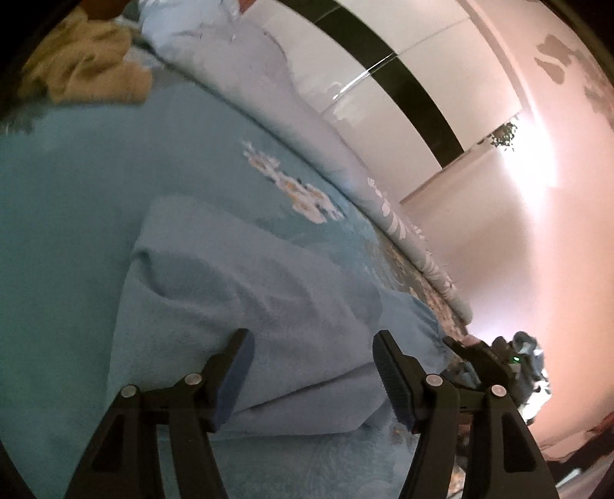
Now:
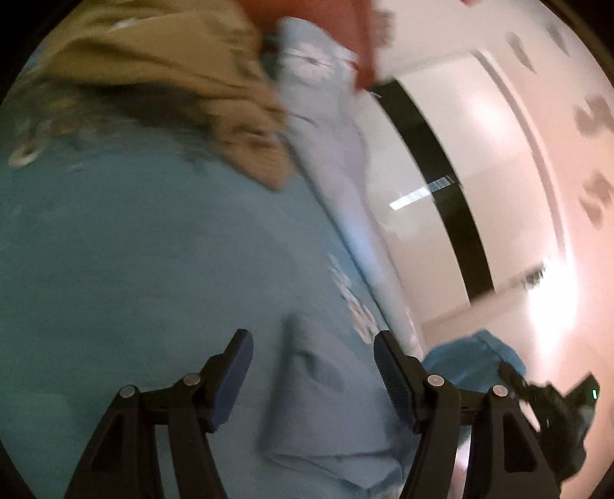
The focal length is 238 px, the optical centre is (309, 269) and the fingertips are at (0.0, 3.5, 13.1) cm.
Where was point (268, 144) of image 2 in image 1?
[105, 65]
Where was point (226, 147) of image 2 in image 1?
[62, 93]
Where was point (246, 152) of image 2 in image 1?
[82, 84]
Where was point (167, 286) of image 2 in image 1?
out of view
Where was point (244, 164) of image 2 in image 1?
[87, 96]
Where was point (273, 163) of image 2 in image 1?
[120, 79]
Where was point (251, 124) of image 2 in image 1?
[79, 57]
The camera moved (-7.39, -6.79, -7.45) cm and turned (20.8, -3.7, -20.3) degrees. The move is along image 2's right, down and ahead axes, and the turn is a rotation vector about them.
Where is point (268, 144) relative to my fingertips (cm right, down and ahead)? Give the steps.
Same point in image 1: (105, 65)
Lens distortion: too large to triangulate
Estimated depth ~ 27.2 cm
Right of the camera ~ -5.4 cm
Down from the camera ~ -16.1 cm
Offset = (right, down, depth) - fingertips = (-5.4, -16.1, 27.2) - (0.0, 3.5, 13.1) = (-5.4, -19.6, 14.1) cm
Is that point where the fingertips would close? no
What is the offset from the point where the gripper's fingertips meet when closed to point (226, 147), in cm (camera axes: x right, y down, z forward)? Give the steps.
Same point in image 1: (62, 93)
Lens distortion: too large to triangulate
Estimated depth ~ 23.6 cm
Right of the camera ~ -9.7 cm
Down from the camera ~ -14.1 cm
Offset = (right, down, depth) - fingertips = (-9.7, -14.1, 23.6) - (0.0, 3.5, 13.1) = (-9.7, -17.6, 10.5) cm
Is that point where the fingertips would close? no
